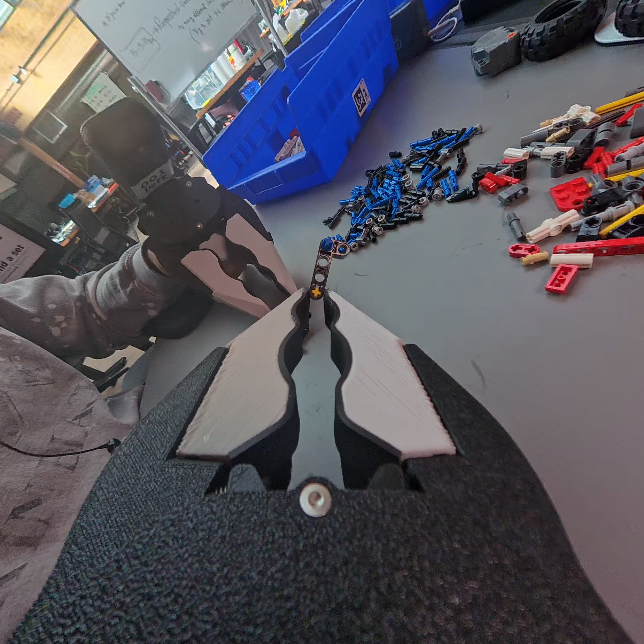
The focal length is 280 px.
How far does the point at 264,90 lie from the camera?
48.8cm

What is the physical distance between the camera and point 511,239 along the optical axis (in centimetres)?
17.7

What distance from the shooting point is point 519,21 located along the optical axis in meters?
0.31

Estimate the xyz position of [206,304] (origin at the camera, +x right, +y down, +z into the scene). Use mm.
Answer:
(-154, -24, 371)

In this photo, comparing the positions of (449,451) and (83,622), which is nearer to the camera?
(83,622)

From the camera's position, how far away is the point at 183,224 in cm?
24.5

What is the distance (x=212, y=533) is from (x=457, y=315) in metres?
0.16

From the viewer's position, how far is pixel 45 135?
15.933ft

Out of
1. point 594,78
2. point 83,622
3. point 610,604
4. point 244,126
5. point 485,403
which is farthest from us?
point 244,126

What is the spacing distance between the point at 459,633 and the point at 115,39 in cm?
273.0

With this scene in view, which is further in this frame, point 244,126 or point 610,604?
point 244,126

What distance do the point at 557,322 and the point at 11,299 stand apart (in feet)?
1.70

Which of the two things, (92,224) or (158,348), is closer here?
(158,348)

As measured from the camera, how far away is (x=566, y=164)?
178mm

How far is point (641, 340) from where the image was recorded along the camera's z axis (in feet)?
0.39

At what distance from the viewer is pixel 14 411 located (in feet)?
0.83

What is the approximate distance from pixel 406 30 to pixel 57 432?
67.5 cm

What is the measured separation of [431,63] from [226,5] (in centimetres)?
224.5

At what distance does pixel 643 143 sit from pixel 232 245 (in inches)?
10.96

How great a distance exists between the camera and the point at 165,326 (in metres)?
0.38

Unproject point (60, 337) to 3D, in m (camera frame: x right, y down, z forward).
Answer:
(-0.334, 0.019, 0.355)

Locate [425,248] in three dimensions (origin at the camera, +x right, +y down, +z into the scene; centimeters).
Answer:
(7.8, -5.6, 21.5)

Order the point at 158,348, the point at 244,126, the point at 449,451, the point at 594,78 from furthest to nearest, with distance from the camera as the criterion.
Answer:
the point at 244,126 → the point at 158,348 → the point at 594,78 → the point at 449,451
